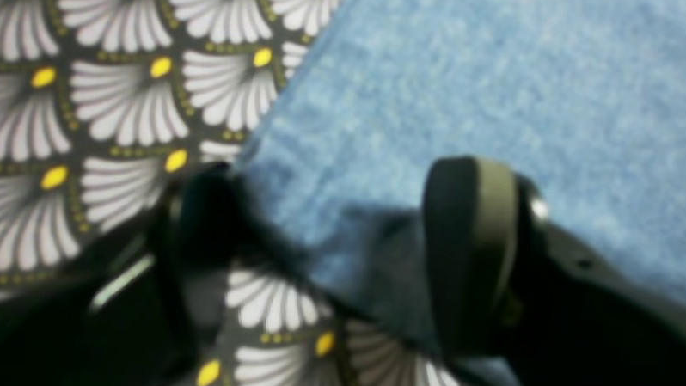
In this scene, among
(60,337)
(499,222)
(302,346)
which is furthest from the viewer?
(302,346)

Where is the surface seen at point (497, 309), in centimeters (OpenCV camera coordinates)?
(2.9, 2.2, 8.6)

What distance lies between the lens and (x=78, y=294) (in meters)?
0.068

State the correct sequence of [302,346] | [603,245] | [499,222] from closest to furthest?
1. [499,222]
2. [302,346]
3. [603,245]

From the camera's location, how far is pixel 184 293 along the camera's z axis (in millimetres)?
83

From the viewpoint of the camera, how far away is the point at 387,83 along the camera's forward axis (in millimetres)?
146

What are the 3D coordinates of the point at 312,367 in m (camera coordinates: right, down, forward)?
(-0.008, 0.044, 0.114)

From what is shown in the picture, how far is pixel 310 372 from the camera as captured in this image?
0.372ft

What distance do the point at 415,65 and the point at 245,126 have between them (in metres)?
0.058

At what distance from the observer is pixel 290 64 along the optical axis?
0.461 feet

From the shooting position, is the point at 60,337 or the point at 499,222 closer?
the point at 60,337

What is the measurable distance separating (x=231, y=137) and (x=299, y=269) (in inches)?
1.60

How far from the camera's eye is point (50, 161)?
114 mm

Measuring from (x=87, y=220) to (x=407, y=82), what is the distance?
9.9 cm

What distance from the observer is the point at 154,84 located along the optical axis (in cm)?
12.8

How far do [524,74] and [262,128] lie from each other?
0.091 meters

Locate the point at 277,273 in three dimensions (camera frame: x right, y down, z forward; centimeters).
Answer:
(-1.7, 2.1, 12.0)

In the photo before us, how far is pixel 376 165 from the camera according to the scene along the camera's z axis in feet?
0.447

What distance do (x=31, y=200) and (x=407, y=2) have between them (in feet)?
0.408

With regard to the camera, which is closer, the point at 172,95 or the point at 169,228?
the point at 169,228

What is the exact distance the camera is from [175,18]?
0.135m

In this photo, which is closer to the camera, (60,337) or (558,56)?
(60,337)

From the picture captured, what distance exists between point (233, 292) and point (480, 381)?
0.230 feet
